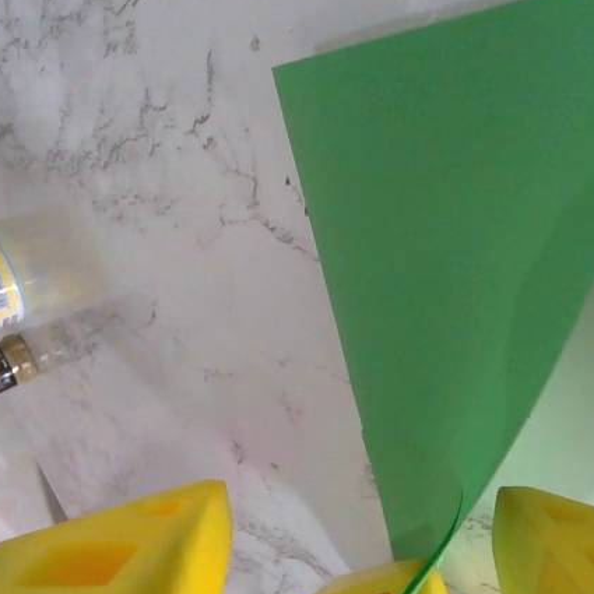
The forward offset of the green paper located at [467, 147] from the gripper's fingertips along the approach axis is 1.6 in.
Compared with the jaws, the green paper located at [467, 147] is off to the right.
